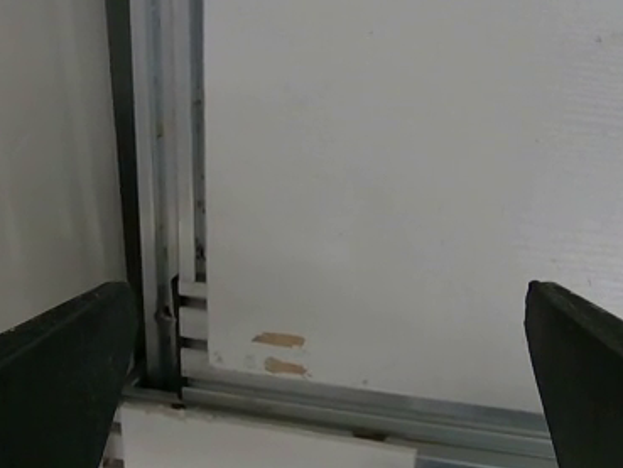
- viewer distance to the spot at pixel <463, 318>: 36.6 centimeters
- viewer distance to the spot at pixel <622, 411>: 9.5 centimeters
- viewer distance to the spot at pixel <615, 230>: 33.1 centimeters
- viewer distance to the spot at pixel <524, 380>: 37.0 centimeters
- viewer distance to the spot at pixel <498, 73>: 31.9 centimeters
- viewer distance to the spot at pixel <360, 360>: 38.9 centimeters
